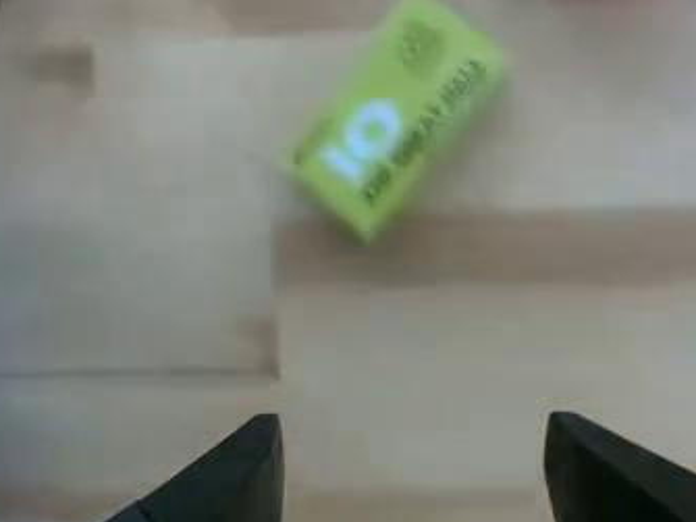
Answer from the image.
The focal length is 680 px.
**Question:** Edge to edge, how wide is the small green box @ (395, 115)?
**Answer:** approx. 28 millimeters

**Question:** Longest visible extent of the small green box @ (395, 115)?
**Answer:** approx. 54 millimeters

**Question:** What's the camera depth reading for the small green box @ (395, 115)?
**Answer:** approx. 160 millimeters

